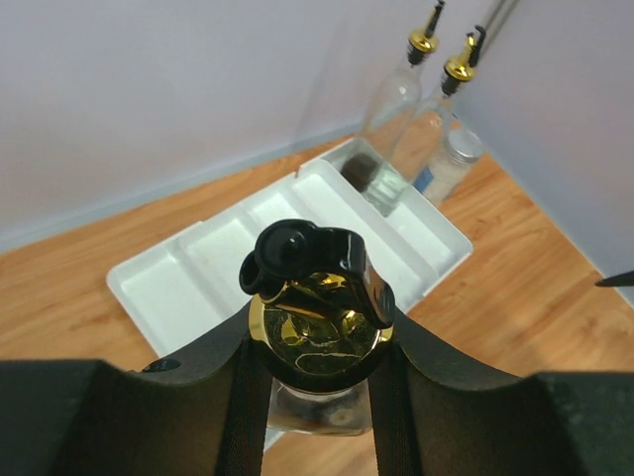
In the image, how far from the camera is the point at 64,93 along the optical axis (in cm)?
38.4

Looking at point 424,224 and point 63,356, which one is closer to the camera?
point 63,356

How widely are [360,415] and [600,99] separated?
29.28 inches

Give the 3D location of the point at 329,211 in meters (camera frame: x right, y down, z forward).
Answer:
(0.009, -0.046, 0.613)

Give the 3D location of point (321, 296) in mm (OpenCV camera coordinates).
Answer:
(-1, 13, 91)

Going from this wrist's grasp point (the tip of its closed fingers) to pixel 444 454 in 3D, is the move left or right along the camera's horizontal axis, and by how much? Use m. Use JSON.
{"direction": "right", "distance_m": 0.019}

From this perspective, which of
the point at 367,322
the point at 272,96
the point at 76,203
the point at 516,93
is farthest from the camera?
the point at 516,93

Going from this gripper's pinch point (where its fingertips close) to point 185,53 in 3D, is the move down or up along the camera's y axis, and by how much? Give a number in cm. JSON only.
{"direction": "up", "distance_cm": 22.9}

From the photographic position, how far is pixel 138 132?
475 millimetres

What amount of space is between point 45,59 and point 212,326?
0.326m

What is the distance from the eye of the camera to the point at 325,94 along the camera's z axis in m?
0.632

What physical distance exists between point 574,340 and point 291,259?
67.3 centimetres

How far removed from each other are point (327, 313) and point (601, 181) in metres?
0.794

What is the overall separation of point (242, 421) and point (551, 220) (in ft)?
2.876

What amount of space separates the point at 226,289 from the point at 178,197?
0.539 ft

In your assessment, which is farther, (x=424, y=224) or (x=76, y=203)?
(x=424, y=224)

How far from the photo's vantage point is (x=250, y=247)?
0.550m

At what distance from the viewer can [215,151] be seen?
590mm

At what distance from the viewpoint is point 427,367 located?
73 millimetres

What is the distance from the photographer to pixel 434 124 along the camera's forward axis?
484 millimetres

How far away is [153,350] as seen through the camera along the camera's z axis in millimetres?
459

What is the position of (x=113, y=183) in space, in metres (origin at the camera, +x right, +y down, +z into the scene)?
(-0.284, -0.077, 0.518)

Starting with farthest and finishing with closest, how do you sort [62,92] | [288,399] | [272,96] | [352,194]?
[352,194] > [272,96] > [62,92] > [288,399]

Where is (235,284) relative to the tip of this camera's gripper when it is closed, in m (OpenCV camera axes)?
(-0.117, 0.037, 0.368)

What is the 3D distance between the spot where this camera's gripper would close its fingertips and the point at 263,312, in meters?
0.048

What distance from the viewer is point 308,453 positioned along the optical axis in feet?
1.447
